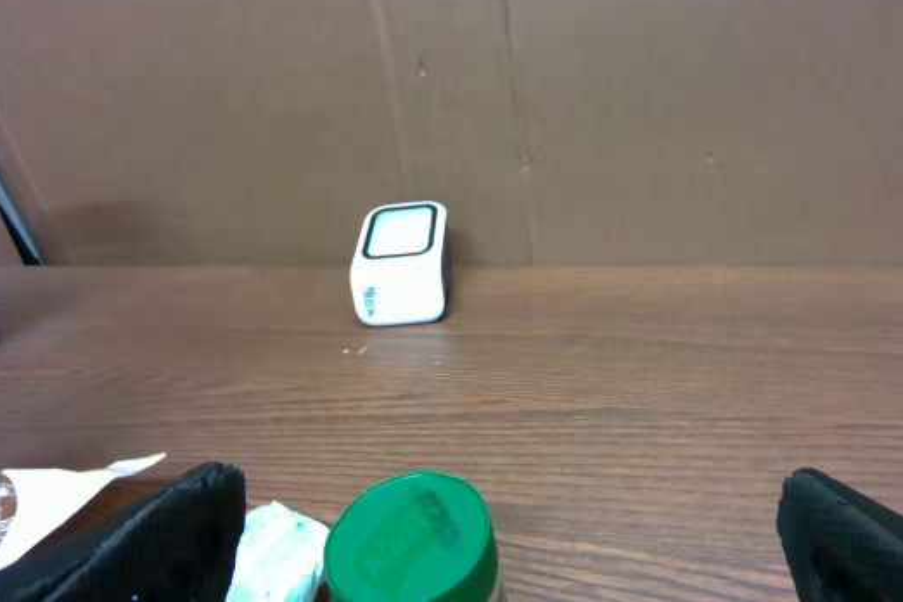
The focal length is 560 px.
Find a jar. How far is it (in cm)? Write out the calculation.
Pixel: (409, 552)
Opposite edges: (327, 537), (493, 537)
Size in pixels = 493 - 327 = 166 px
Actual size ≈ 6.6 cm
Depth = focal length × actual size / size in pixels = 560 × 6.6 / 166 = 22.3 cm
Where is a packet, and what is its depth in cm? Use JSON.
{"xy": [21, 500], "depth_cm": 33.0}
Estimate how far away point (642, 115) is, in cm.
55.6
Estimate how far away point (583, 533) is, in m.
0.31
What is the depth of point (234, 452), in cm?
40.5
